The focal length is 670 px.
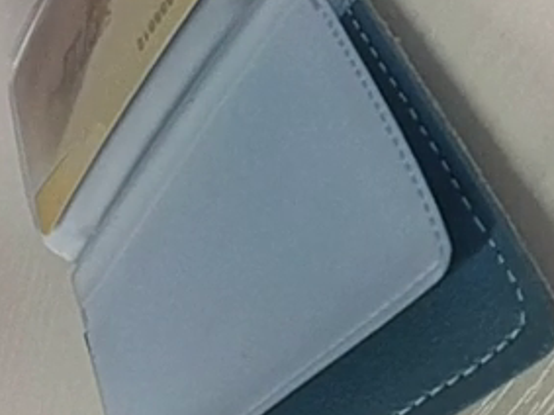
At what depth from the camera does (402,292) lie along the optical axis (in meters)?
0.086

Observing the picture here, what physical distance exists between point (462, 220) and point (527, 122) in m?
0.016

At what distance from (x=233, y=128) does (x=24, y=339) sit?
133mm

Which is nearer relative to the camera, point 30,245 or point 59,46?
point 59,46

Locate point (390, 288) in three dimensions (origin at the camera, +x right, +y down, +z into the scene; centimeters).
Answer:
(1.5, 1.1, 8.7)

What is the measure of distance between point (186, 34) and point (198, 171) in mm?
25

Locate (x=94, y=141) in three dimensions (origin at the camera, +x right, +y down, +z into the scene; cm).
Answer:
(-3.8, -1.4, 13.8)

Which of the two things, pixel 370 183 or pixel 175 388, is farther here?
pixel 175 388

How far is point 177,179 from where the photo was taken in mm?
123

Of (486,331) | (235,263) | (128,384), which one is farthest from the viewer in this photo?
(128,384)

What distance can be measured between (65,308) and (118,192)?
0.060 m

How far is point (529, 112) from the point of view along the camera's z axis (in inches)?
3.30

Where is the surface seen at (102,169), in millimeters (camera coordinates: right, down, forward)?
(-36, -8, 138)

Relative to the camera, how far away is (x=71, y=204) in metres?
0.145

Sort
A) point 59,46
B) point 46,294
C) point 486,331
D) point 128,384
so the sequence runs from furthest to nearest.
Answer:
point 46,294 → point 59,46 → point 128,384 → point 486,331

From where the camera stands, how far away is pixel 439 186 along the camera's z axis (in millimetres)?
87

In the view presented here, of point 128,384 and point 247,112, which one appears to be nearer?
point 247,112

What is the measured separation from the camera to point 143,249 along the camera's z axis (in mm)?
130

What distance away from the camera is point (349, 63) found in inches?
3.85

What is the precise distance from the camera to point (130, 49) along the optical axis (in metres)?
0.131

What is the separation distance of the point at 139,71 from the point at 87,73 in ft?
0.081

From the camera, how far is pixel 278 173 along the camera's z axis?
10.4cm
